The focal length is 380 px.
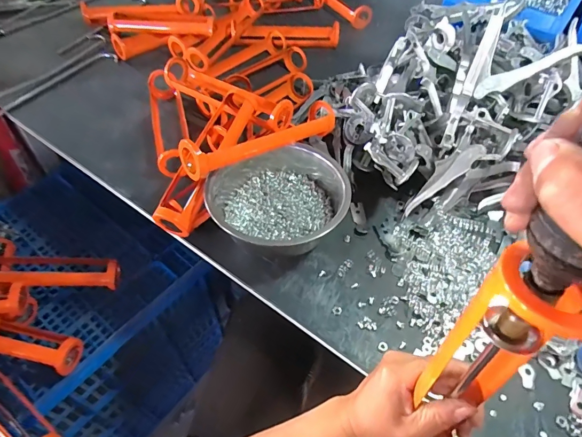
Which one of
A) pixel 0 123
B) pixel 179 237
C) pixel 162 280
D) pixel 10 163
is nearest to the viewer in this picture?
pixel 179 237

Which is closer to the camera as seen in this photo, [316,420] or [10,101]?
[316,420]

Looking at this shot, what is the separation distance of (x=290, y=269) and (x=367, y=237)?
12.0cm

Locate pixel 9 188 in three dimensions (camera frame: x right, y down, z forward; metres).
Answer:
(-0.669, -0.072, 0.909)

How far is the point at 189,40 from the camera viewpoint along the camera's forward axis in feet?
2.801

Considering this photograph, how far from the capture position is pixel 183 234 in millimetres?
507

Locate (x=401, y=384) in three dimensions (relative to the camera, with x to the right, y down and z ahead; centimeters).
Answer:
(8.6, 12.9, 29.6)

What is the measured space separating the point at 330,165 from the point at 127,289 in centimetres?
44.0

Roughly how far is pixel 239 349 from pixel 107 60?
67.5 centimetres

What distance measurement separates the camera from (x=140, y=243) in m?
0.752

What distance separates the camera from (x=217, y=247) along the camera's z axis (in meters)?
0.526

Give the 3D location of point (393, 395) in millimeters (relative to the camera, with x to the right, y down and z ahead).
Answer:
(80, 138, 298)

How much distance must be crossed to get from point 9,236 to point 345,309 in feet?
2.199

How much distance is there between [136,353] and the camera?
68.6 cm

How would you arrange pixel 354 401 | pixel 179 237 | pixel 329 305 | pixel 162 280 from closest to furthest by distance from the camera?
1. pixel 354 401
2. pixel 329 305
3. pixel 179 237
4. pixel 162 280

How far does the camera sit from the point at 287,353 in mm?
537

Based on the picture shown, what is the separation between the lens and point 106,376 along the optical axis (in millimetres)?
659

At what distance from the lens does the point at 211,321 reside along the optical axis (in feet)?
2.775

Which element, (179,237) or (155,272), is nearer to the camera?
(179,237)

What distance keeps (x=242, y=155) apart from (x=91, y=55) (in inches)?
23.05

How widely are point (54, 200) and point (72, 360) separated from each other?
1.347ft

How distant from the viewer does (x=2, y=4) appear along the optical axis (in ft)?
3.445
